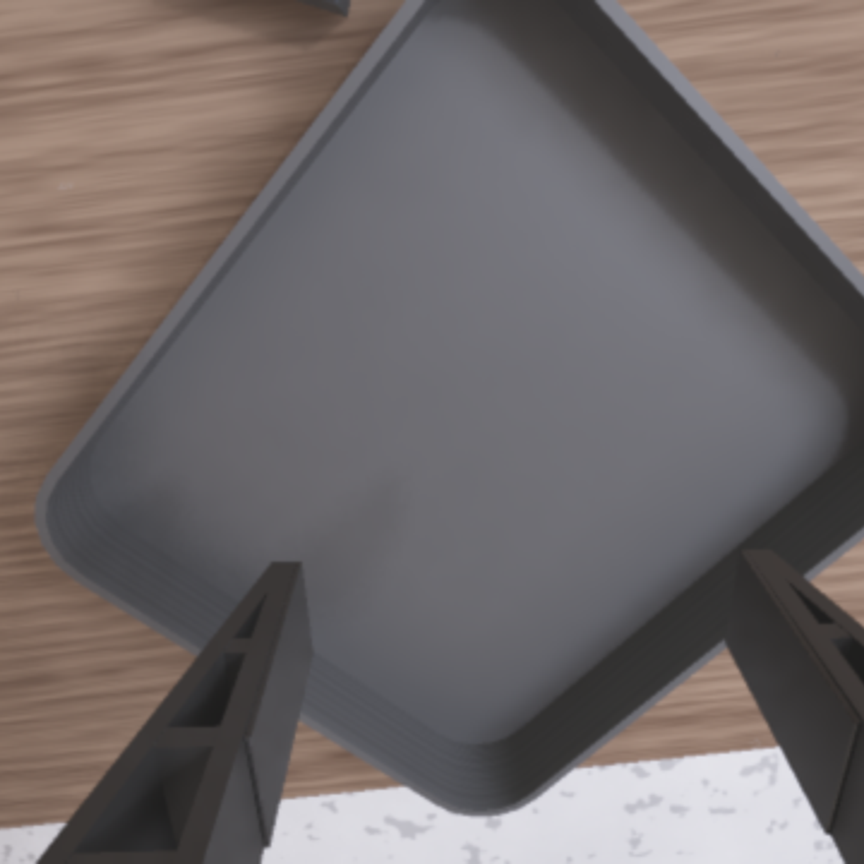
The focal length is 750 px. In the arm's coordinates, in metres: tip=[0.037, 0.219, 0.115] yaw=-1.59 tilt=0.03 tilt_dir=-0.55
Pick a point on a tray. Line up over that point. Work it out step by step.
Tray: at (502, 402)
Where the gripper would land: (471, 355)
Gap right in the picture: about 0.009 m
Gap up in the picture: about -0.015 m
Picture right, in the arm's axes = (cos(yaw), sin(yaw)) = (cos(-1.59), sin(-1.59)) = (-0.019, -1.000)
Picture up, in the arm's axes = (-sin(yaw), cos(yaw)) = (1.000, -0.019)
Move = gap right * picture right + gap up * picture up = 0.009 * (-0.019, -1.000) + (-0.015) * (1.000, -0.019) = (-0.015, -0.009) m
Target = tip + move = (0.037, 0.219) + (-0.015, -0.009) = (0.022, 0.210) m
Length of the move = sqrt((-0.015)^2 + (-0.009)^2) = 0.017 m
Lined up already (within 0.02 m)? 0.017 < 0.02, so yes
